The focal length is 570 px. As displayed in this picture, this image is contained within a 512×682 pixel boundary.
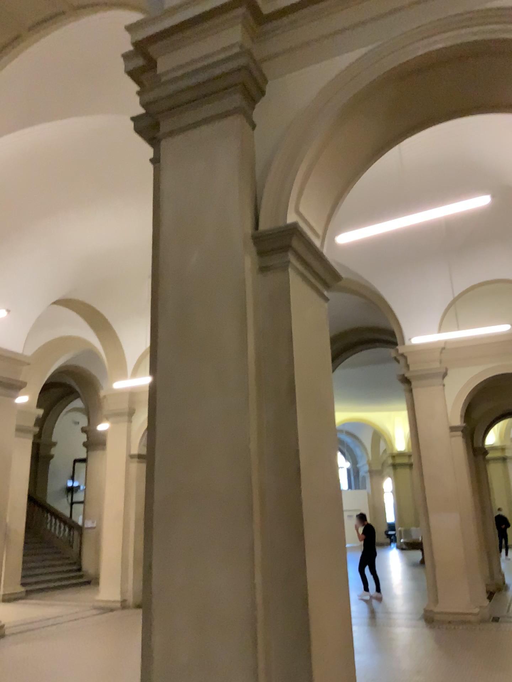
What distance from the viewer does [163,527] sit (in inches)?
109

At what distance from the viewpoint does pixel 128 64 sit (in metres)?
3.74

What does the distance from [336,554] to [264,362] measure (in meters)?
0.99

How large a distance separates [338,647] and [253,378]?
1348 millimetres

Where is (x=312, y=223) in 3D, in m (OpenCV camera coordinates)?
(0.35, -0.67, 3.48)

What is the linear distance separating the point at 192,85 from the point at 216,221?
95 centimetres

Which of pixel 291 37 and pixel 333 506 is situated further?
pixel 291 37

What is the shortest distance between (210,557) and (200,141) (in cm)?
226

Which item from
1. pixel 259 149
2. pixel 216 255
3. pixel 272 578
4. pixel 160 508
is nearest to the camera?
pixel 272 578

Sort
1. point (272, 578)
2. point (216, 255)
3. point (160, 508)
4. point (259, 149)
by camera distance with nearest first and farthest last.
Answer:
point (272, 578) < point (160, 508) < point (216, 255) < point (259, 149)

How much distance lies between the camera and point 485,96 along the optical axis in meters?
3.34

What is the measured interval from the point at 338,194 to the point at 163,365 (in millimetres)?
1692

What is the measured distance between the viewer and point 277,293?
10.2 feet

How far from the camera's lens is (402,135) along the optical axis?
362 cm

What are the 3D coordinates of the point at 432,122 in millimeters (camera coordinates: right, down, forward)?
(1094, -1306, 3531)

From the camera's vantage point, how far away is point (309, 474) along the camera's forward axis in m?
2.75

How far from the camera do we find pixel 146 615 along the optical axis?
2691 millimetres

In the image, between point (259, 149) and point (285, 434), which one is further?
point (259, 149)

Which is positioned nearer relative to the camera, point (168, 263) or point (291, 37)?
point (168, 263)

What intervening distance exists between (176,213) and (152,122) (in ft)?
2.51

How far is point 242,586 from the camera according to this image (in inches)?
99.7

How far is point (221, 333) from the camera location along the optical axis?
290cm

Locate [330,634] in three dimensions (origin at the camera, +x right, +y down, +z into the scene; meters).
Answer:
(0.35, 1.39, 2.64)
